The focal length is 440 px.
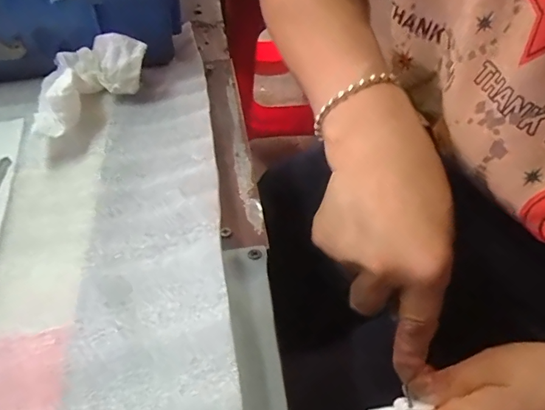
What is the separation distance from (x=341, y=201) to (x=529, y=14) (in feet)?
0.416

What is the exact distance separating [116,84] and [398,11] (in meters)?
0.204

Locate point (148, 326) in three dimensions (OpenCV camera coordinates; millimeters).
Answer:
(-57, 55, 201)

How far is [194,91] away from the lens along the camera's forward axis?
13.52 inches

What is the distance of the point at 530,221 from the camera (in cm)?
24.2

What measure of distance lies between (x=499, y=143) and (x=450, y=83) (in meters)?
0.047

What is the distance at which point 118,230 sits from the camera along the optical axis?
245 millimetres

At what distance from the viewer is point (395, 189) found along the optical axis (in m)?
0.244

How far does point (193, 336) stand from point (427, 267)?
12.3 centimetres

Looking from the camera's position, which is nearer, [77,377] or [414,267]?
[77,377]

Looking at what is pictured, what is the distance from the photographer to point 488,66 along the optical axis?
0.751 ft

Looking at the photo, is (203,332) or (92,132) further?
(92,132)

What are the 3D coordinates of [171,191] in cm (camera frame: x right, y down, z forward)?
(-6.1, -0.8, 26.4)

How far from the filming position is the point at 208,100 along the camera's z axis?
0.329 meters

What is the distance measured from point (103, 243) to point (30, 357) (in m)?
0.064

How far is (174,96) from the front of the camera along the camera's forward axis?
34.2 cm

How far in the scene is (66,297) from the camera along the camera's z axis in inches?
8.73

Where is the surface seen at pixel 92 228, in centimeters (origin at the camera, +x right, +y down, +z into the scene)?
(-10.3, 1.3, 24.9)

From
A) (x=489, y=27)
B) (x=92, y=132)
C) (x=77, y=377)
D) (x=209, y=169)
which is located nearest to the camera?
(x=77, y=377)

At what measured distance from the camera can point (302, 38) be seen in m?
0.325

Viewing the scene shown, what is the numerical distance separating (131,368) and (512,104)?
0.711 feet

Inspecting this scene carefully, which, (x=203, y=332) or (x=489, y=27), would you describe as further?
(x=489, y=27)

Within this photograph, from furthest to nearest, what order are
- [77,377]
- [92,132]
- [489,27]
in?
[92,132] → [489,27] → [77,377]
